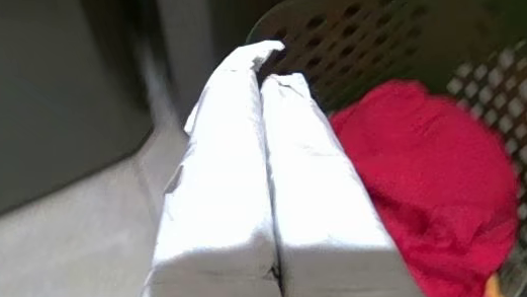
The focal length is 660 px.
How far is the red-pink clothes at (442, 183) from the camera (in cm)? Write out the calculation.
Actual span: about 22.5 cm
Opposite edges: (388, 81), (491, 275)
Span in pixels = sqrt((491 - 388)^2 + (275 - 81)^2) = 220 px
Distance = focal length * actual span / span in pixels = 660 * 22.5 / 220 = 67.5 cm
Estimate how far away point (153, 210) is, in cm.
84.9
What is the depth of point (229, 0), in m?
0.664
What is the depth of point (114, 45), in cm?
70.4
